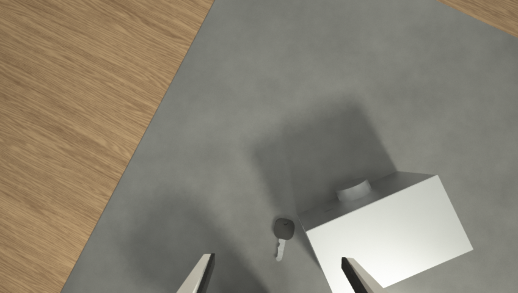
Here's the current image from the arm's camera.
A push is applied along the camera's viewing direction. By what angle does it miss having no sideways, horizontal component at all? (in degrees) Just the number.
3

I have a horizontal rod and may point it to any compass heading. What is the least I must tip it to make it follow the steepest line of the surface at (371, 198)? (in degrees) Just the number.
90

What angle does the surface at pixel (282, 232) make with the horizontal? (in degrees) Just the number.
0

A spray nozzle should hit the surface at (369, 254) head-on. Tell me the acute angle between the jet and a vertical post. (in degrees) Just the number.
0

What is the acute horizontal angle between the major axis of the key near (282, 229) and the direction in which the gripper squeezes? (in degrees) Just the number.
80

